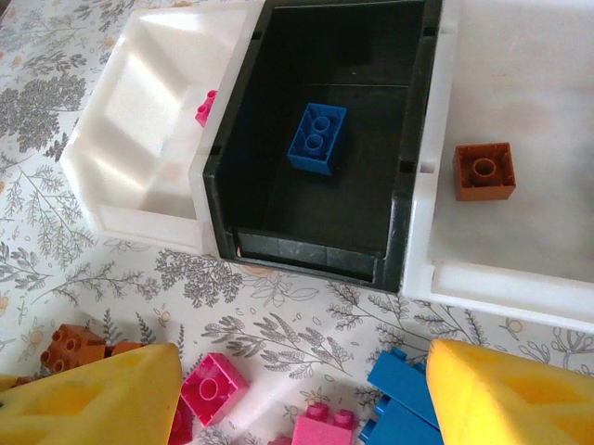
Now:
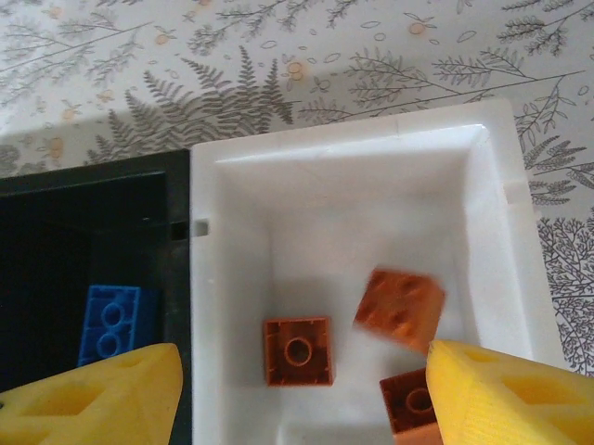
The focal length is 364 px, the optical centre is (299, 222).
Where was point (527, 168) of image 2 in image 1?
out of view
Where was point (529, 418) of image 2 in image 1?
on the gripper
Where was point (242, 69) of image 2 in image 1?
out of view
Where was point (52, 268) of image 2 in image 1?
[286, 84]
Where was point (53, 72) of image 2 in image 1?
out of view
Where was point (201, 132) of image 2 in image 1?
hidden
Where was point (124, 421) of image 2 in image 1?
on the gripper
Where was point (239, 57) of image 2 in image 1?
out of view
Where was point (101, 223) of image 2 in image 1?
[323, 67]
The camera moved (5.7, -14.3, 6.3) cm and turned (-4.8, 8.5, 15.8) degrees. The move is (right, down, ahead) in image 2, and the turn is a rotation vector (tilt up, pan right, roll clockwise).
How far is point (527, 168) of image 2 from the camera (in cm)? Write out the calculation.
Match in image 1: out of view, so can't triangulate
Depth ≈ 19.3 cm
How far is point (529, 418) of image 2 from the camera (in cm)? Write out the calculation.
Match in image 1: it moves with the camera, so can't triangulate
Depth ≈ 5.7 cm
